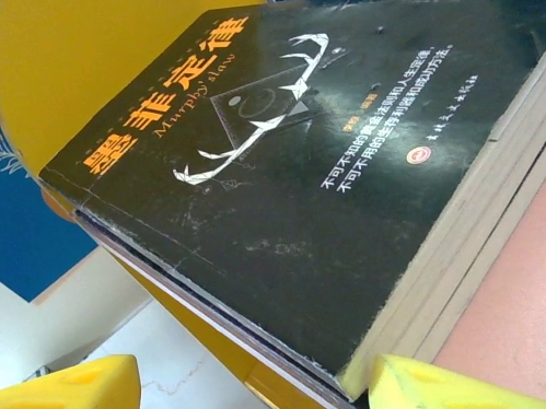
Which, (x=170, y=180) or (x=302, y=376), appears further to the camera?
(x=170, y=180)

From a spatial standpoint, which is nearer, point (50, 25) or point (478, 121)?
point (478, 121)

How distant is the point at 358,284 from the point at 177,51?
199 mm

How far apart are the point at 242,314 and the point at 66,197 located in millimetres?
130

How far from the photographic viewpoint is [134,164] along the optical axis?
186 mm

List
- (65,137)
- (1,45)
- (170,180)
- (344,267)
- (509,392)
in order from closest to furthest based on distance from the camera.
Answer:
1. (509,392)
2. (344,267)
3. (170,180)
4. (1,45)
5. (65,137)

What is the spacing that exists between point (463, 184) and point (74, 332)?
2.817ft

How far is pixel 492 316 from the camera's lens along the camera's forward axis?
123 millimetres

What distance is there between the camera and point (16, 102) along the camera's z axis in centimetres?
21.6

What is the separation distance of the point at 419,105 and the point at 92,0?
19.2 cm

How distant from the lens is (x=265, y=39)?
0.670 feet

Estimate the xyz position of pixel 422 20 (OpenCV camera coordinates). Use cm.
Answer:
(5.1, -6.3, 15.2)

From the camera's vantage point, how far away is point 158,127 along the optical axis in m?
0.199

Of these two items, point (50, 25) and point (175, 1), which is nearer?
point (50, 25)

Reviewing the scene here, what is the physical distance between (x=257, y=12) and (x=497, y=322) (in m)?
0.185

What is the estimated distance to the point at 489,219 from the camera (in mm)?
121

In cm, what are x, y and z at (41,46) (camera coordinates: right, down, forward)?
(-12.0, -8.2, 21.8)

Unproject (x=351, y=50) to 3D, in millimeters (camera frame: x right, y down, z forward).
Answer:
(29, -56, 162)

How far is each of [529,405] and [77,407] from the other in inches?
2.84

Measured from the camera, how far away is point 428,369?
8.2 centimetres

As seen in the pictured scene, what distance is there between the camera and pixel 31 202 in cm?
67.3

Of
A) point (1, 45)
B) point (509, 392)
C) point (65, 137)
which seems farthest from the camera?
point (65, 137)

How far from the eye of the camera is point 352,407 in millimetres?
98
